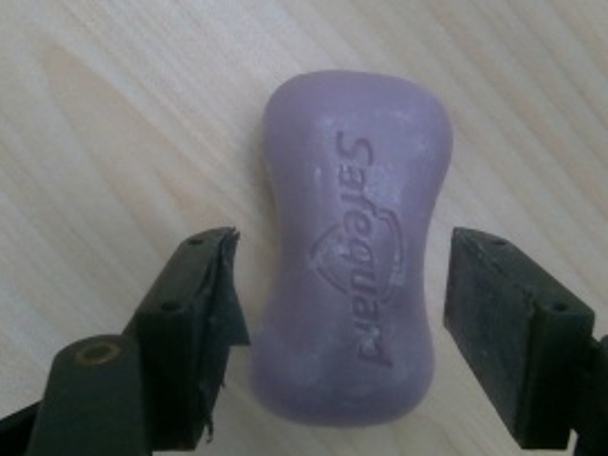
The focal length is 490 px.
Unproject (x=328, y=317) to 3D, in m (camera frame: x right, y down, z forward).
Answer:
(0.006, 0.022, 0.122)

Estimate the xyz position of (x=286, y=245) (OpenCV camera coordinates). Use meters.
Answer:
(-0.005, 0.005, 0.127)

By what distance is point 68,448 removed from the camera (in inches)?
1.99

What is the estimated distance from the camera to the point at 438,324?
0.159m

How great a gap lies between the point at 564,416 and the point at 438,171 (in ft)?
0.229

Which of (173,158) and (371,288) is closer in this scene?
(371,288)

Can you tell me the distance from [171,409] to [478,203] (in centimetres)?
12.2

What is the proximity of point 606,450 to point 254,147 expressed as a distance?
0.113m

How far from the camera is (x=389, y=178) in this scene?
122mm

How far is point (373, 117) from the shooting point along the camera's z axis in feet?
0.402

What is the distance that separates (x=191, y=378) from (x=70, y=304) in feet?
0.283

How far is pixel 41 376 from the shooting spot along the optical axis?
14.0 centimetres

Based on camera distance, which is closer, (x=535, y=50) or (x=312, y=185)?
(x=312, y=185)

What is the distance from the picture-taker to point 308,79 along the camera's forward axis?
0.128 meters

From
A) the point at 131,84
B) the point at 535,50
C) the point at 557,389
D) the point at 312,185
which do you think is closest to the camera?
the point at 557,389

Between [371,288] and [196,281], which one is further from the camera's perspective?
[371,288]

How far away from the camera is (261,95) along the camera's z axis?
14.7 cm

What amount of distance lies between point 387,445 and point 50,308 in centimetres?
11.3

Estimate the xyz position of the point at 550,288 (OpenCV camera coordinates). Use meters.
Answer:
(0.039, 0.010, 0.077)

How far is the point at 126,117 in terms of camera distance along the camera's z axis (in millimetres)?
141

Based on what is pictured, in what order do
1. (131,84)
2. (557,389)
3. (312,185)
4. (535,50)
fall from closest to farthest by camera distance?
1. (557,389)
2. (312,185)
3. (131,84)
4. (535,50)

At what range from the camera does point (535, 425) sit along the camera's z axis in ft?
0.245

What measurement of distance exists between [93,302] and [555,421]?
0.397 ft
